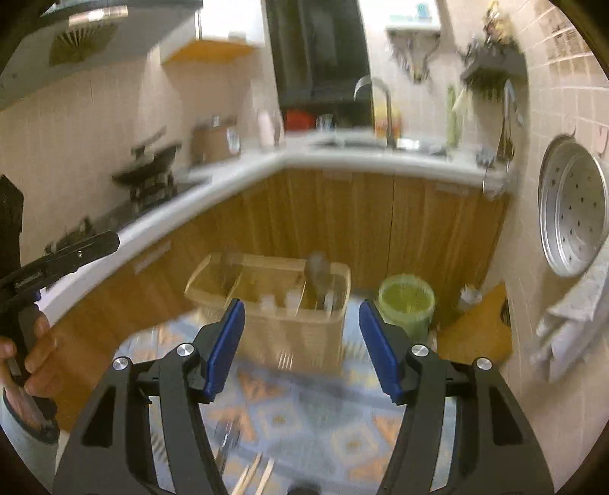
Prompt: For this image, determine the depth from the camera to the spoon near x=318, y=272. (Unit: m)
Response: Around 0.266 metres.

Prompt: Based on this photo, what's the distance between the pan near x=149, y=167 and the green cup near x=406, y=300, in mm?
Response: Roughly 1299 millimetres.

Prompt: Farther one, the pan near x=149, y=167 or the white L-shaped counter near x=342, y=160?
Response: The white L-shaped counter is further.

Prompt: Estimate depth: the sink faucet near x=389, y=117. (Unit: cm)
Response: Depth: 108.5 centimetres.

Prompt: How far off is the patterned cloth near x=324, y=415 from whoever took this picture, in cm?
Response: 25.3 centimetres or so.

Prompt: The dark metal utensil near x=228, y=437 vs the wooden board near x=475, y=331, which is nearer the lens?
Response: The dark metal utensil is closest.

